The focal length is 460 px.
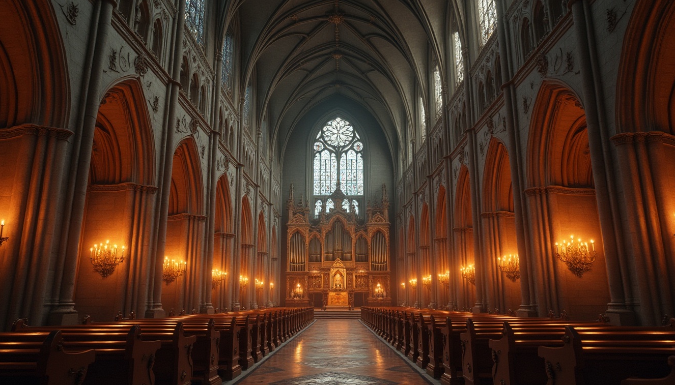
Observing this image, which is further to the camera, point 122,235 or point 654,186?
point 122,235

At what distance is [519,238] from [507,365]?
1102 cm

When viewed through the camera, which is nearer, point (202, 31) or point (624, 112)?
point (624, 112)

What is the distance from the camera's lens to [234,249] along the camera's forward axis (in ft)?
90.3

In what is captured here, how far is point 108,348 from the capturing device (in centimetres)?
588

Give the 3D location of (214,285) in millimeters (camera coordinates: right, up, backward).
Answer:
(-6681, -5036, -24960)

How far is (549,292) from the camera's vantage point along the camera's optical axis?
1479cm

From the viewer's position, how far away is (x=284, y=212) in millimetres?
48668

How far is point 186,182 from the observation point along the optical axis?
2129cm

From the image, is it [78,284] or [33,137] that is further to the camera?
[78,284]

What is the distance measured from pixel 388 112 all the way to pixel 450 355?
3683 centimetres

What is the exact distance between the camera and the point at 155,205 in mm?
16213

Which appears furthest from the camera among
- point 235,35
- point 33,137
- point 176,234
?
point 235,35

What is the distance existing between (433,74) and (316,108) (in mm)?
19896

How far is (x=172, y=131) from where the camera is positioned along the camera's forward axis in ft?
57.2

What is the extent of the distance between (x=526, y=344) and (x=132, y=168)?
13873 mm

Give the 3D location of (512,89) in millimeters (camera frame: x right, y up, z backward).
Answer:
(6594, 3896, -17352)

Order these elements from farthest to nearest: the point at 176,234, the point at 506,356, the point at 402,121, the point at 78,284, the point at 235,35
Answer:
the point at 402,121, the point at 235,35, the point at 176,234, the point at 78,284, the point at 506,356

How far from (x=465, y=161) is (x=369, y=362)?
14128mm

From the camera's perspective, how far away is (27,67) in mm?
10985

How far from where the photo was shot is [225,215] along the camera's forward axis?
2653 centimetres

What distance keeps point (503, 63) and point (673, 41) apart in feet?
24.7

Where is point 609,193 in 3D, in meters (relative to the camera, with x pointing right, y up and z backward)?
(6.77, -0.01, -11.48)
